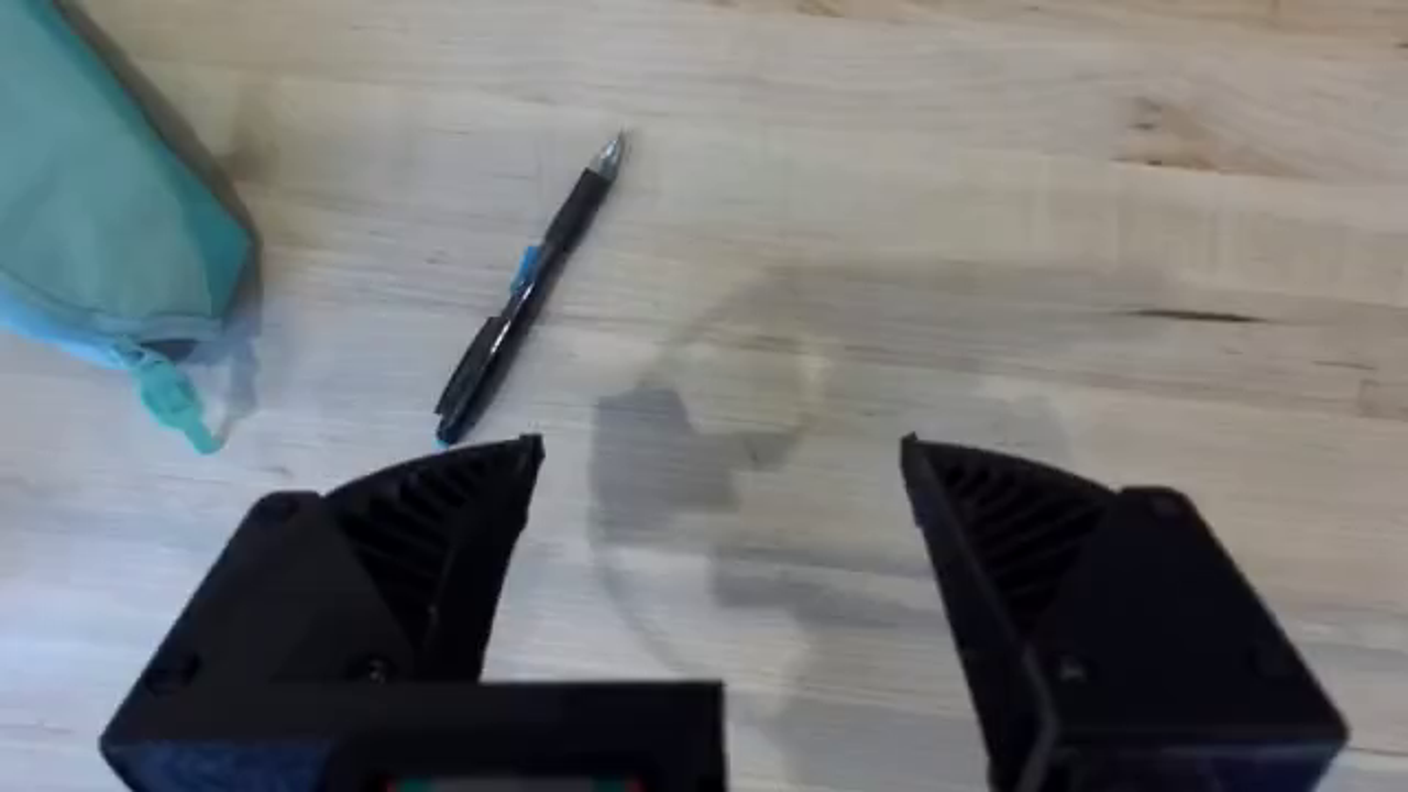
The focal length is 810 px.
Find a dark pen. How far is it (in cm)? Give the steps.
Location: (480, 370)
Edges: (440, 441), (612, 139)
Size in the image = √((612 - 440)² + (441 - 139)²) = 348 px
True size ≈ 14.3 cm
Distance = focal length × true size / size in the image = 810 × 14.3 / 348 = 33.3 cm
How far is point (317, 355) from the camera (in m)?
0.341
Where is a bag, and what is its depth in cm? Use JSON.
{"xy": [124, 243], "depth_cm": 28.4}
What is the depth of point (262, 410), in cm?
34.3
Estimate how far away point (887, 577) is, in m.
0.338
